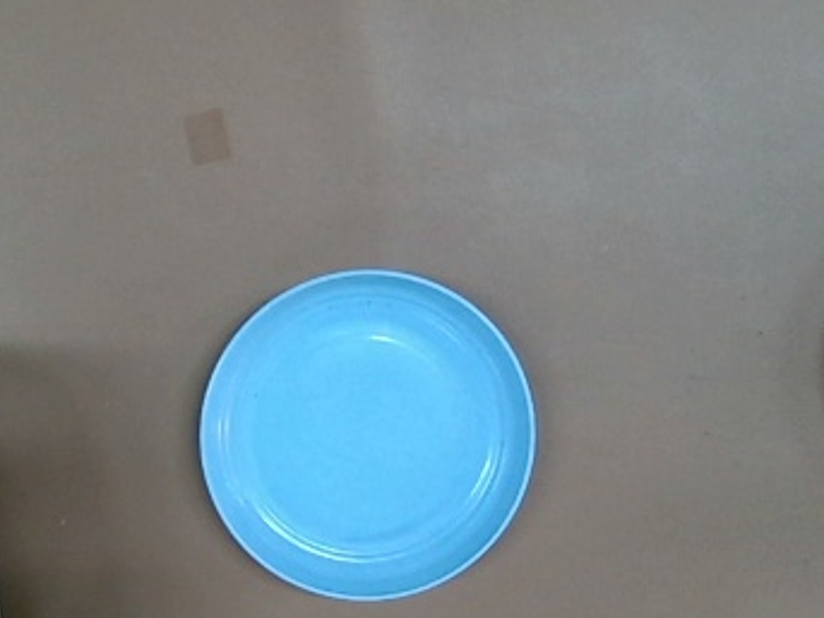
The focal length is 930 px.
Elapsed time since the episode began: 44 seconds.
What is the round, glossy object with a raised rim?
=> It is a plate or shallow dish.
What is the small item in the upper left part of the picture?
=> A small brown square patch
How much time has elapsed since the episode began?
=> The elapsed time is 44 seconds.
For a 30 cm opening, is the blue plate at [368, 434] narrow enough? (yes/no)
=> yes
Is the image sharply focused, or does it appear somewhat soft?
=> The image appears somewhat soft, with limited fine detail.
